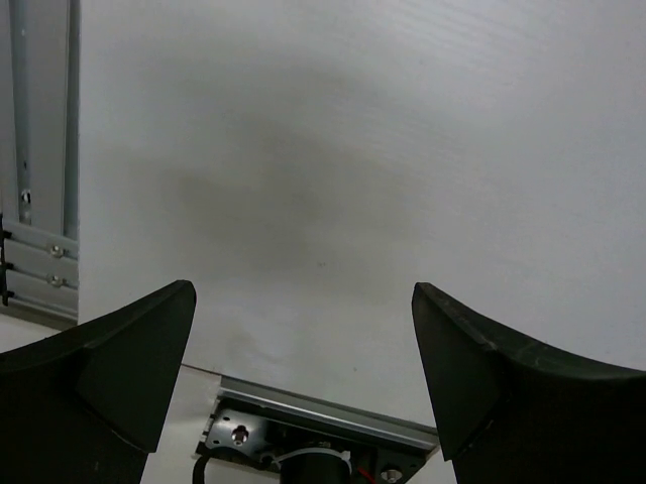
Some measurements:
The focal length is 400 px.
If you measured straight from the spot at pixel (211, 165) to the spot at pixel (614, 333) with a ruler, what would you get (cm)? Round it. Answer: 30 centimeters
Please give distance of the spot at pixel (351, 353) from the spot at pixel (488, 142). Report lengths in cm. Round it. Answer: 18 centimeters
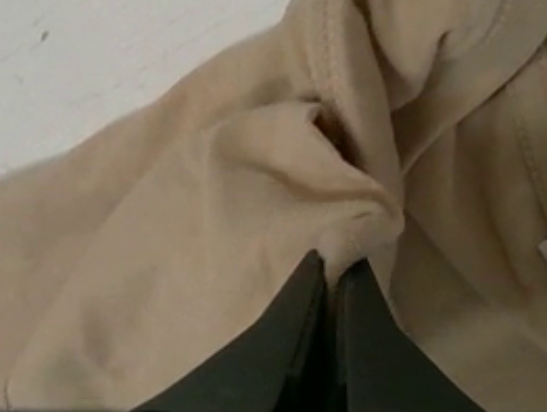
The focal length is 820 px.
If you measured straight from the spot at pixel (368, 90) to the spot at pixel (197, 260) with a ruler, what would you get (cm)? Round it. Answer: 7 centimeters
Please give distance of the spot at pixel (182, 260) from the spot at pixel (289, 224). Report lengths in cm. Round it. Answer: 6 centimeters
